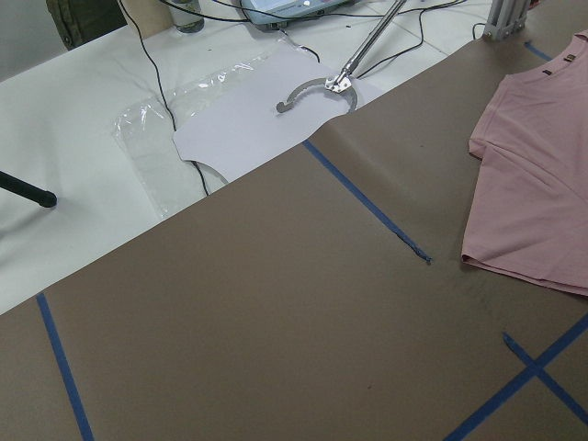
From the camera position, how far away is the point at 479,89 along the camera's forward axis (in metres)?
0.644

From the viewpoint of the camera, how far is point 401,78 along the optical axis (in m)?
0.836

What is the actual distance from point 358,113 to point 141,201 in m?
0.389

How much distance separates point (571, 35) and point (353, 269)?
55.7 cm

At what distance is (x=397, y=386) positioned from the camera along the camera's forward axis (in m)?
0.426

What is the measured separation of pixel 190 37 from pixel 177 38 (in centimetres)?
3.1

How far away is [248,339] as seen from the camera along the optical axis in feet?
1.538

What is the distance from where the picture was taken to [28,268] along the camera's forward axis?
2.212 feet

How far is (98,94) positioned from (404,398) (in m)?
0.839

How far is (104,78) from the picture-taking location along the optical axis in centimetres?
93.2

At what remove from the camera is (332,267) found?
1.659 ft

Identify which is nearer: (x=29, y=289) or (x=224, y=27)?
(x=29, y=289)

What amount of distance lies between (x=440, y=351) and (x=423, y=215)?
0.170 meters

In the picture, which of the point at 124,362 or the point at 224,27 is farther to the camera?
the point at 224,27

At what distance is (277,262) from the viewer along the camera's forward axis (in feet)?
1.697

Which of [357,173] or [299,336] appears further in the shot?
[357,173]

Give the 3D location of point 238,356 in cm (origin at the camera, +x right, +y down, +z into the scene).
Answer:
(-6.0, 14.3, 46.0)

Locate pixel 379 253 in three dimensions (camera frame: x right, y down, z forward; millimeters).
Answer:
(102, 36, 510)

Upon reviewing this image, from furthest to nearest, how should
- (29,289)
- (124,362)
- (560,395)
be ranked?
1. (29,289)
2. (124,362)
3. (560,395)

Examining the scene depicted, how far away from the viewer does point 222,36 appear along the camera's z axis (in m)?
0.973

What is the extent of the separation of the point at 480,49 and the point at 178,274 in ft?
1.929

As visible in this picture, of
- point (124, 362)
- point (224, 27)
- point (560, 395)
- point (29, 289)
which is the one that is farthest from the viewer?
point (224, 27)

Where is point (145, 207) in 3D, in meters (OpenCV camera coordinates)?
(-0.250, -0.027, 0.719)
